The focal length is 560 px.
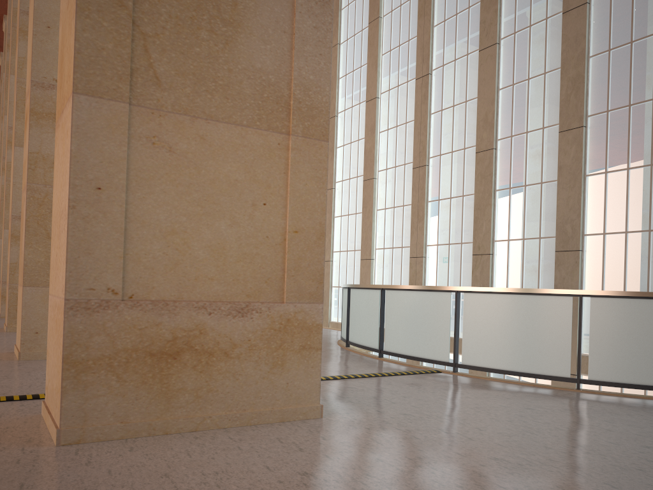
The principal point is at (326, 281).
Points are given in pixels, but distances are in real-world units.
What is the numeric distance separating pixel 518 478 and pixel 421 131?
18484mm

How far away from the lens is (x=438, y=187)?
21.1 metres

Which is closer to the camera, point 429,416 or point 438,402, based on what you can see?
point 429,416

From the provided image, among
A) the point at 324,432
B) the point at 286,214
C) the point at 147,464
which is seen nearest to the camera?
the point at 147,464

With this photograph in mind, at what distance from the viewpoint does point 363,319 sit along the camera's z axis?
14.4m

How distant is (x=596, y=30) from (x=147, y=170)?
14.8 metres

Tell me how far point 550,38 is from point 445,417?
1432 cm

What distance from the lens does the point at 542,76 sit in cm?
1731

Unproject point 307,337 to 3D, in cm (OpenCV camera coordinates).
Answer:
(-24, 69, 709)

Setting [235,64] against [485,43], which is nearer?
[235,64]

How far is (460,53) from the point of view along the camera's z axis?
20.3 metres

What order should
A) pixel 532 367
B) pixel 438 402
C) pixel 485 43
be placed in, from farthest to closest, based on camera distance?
1. pixel 485 43
2. pixel 532 367
3. pixel 438 402

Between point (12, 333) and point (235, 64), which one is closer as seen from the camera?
point (235, 64)

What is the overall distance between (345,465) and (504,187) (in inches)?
594

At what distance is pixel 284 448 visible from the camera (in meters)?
5.76

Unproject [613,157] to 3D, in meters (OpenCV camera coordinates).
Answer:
(7.76, -3.35, 15.25)

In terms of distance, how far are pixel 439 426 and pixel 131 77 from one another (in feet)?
17.5

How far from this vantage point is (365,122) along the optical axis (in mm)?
25338

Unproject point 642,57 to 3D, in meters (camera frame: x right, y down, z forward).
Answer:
(8.22, -5.83, 14.67)

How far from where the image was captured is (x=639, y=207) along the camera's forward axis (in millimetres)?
14620

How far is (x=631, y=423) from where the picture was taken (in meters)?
7.48

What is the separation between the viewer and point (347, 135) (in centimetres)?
2656

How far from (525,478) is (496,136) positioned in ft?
51.3
